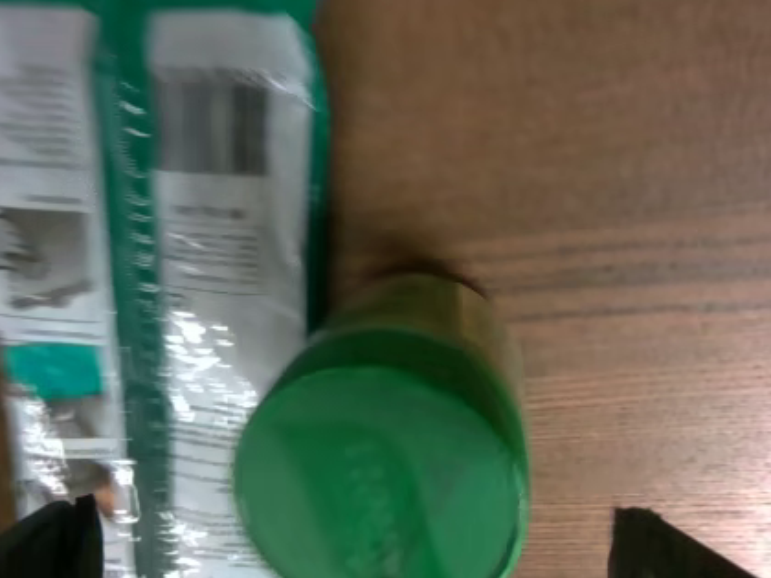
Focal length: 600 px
- how wide the barcode located at (208, 101) is in inches? Answer in a sentence.
- I'd put it at 1.3 inches.
- Range to the pale green plastic packet located at (175, 156) in inches? Tell me briefly.
- Maybe 7.2 inches.
